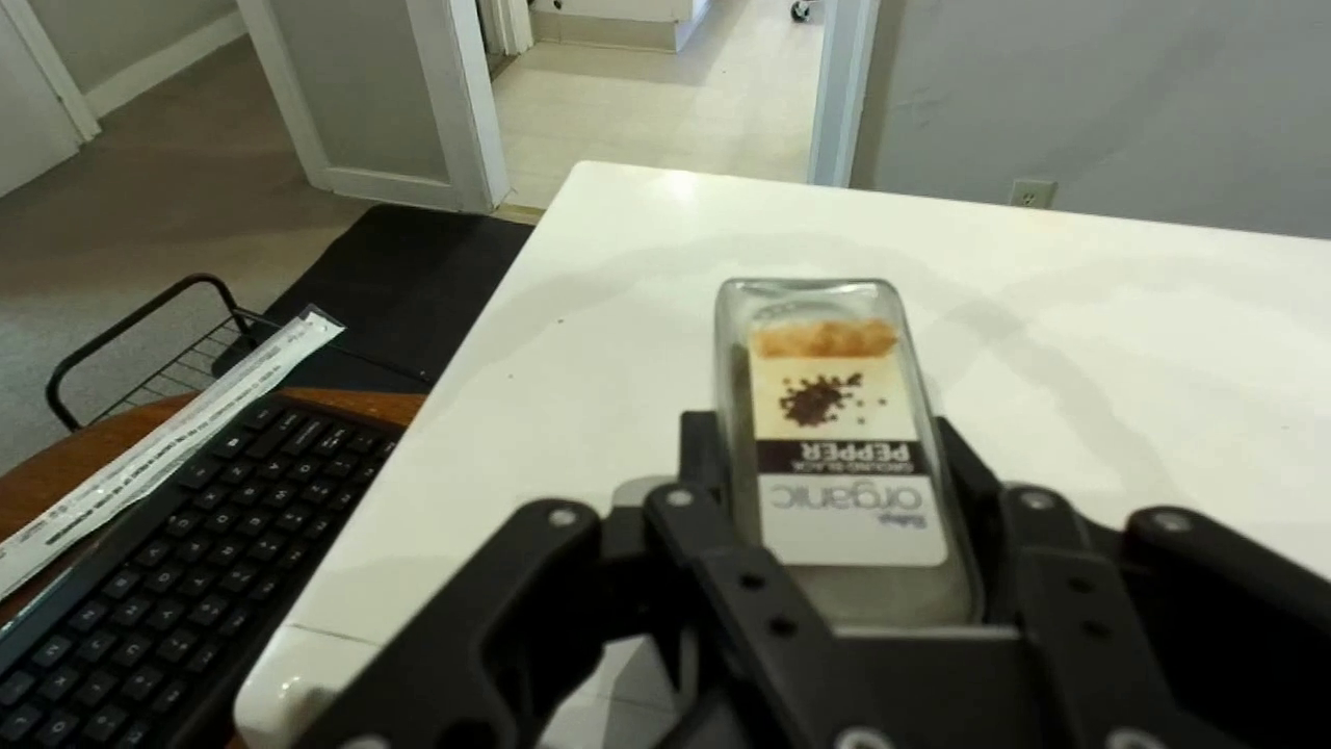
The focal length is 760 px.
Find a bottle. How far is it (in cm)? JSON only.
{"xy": [843, 502], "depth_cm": 13.3}
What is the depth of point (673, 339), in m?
0.231
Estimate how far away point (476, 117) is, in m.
1.951
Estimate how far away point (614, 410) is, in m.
0.211
